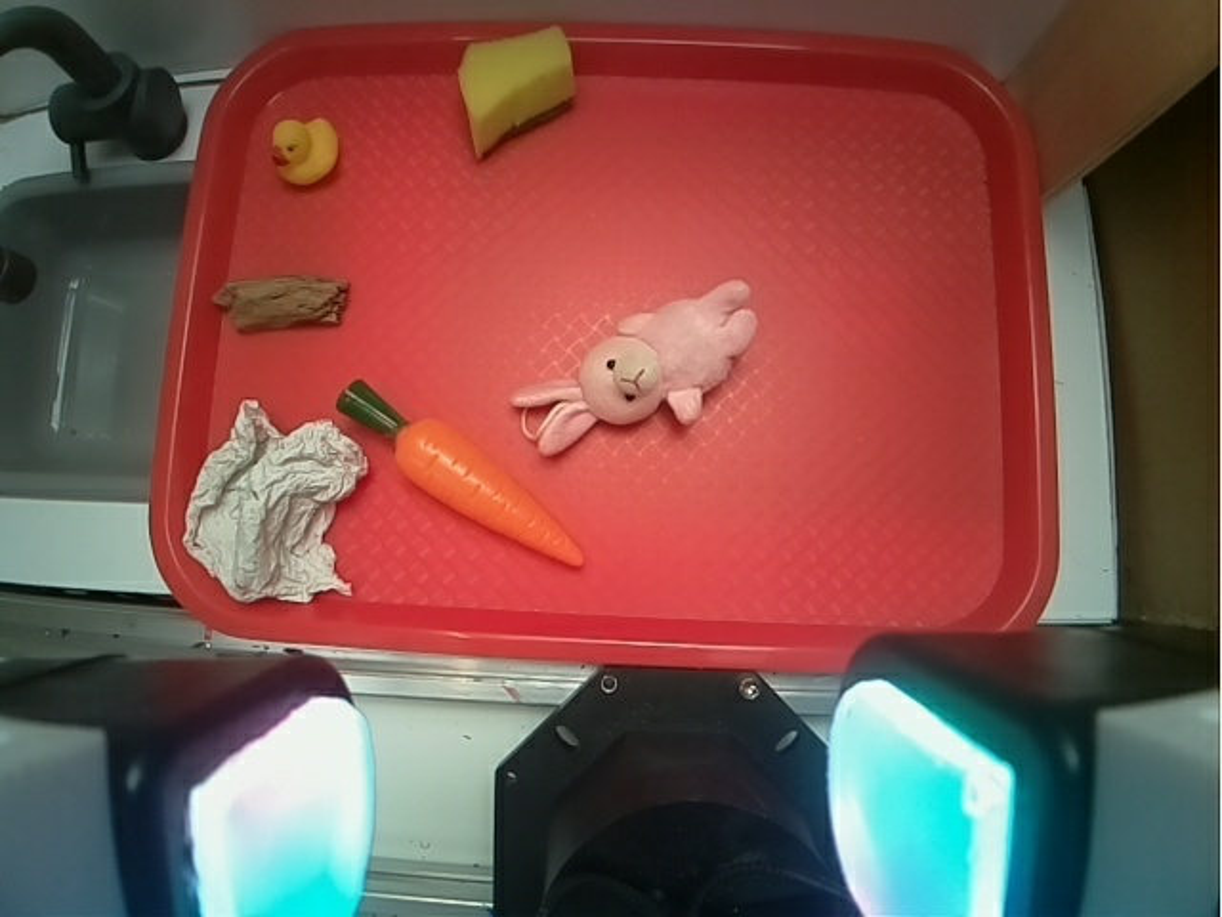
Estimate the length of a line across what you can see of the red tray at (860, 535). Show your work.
Physical span ≈ 42.8 cm
Edge pixels: (171, 327), (1049, 362)
Span in the image = sqrt((1049 - 171)^2 + (362 - 327)^2) = 879 px
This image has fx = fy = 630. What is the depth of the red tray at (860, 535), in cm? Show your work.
Distance = focal length * physical span / span in the image = 630 * 42.8 / 879 = 30.7 cm
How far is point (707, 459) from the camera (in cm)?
29.9
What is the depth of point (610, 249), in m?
0.31
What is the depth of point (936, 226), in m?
0.31
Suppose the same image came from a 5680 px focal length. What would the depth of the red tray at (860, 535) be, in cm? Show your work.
Distance = focal length * physical span / span in the image = 5680 * 42.8 / 879 = 276.6 cm
